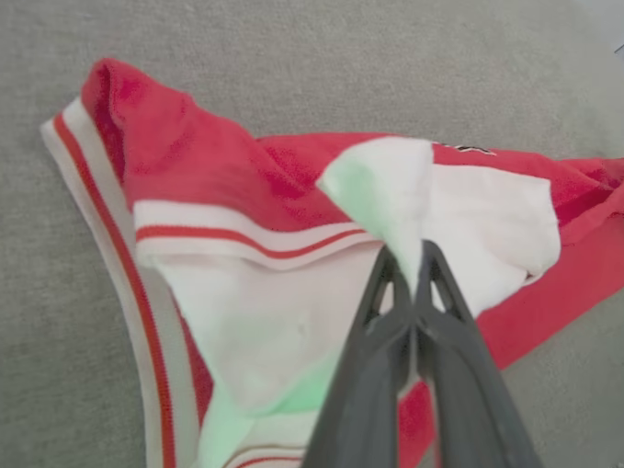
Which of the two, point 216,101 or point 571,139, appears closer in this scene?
point 216,101

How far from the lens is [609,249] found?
0.315m

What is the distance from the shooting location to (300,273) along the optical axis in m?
0.188

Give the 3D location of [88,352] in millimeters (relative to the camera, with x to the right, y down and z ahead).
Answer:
(-72, 38, 172)

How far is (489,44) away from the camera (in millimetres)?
339

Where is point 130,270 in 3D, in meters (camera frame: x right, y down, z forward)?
(-0.064, 0.012, 0.183)

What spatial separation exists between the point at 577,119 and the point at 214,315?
1.138ft

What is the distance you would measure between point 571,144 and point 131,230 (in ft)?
1.055

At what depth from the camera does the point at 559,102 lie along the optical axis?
1.165ft

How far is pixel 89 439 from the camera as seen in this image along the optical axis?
16.6 cm

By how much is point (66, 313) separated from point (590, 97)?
43.7cm

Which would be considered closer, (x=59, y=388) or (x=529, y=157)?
(x=59, y=388)

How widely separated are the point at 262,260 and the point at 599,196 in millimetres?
277

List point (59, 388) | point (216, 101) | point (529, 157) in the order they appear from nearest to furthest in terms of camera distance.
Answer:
point (59, 388)
point (216, 101)
point (529, 157)

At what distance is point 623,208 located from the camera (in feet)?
1.052

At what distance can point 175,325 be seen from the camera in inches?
7.08

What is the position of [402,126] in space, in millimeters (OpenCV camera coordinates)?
(52, -64, 261)

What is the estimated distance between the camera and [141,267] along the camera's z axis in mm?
183

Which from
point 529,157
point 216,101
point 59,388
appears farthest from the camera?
point 529,157

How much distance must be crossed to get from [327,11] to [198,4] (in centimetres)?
7.9

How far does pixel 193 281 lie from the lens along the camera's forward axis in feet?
0.569

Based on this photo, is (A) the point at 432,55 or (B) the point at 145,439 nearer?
(B) the point at 145,439

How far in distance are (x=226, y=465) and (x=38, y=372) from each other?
6.6cm
